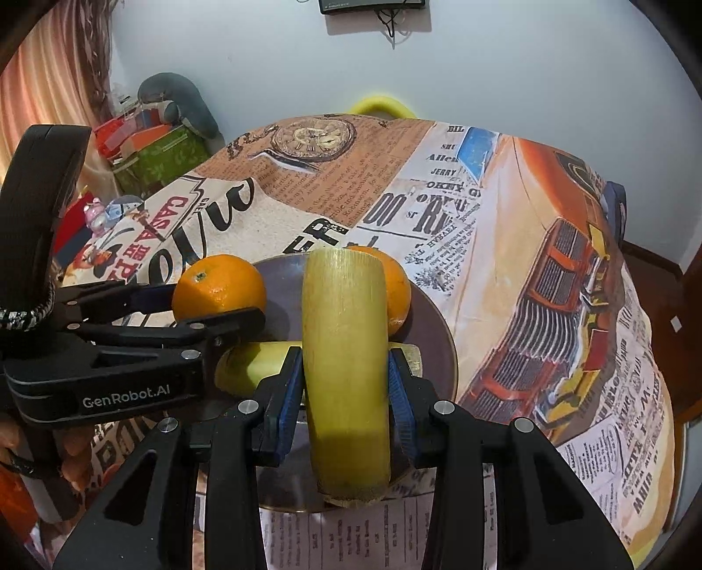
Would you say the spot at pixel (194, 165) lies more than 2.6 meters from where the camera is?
no
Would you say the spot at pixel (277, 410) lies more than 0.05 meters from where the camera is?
yes
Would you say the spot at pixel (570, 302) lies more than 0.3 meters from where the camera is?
no
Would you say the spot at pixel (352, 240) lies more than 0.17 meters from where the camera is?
yes
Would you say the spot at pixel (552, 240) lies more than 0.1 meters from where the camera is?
yes
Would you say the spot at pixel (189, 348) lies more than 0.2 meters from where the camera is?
no
